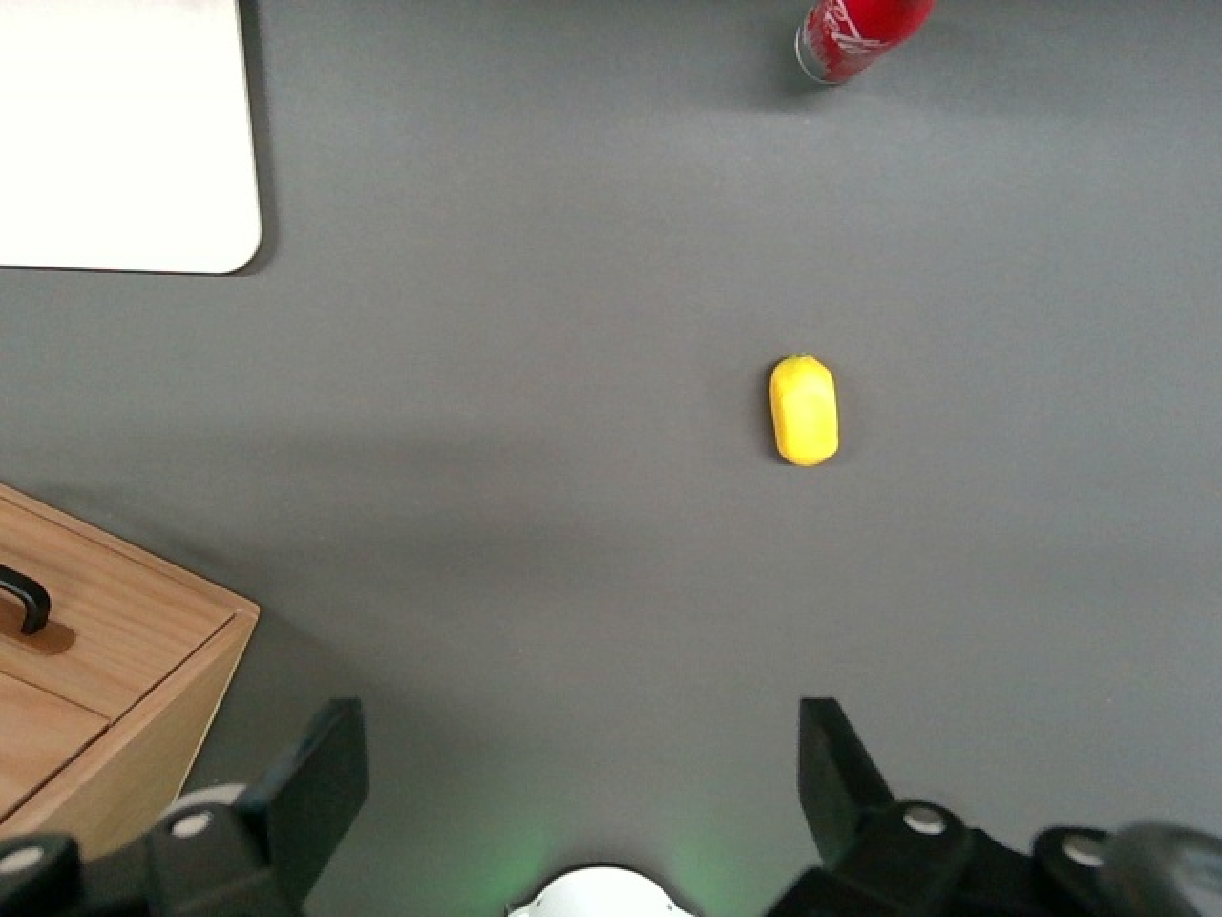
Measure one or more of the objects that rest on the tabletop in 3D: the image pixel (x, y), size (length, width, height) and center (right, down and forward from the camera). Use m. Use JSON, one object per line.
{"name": "yellow capsule-shaped object", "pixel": [802, 398], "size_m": [0.080, 0.044, 0.039], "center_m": [0.139, -0.036, 0.539]}

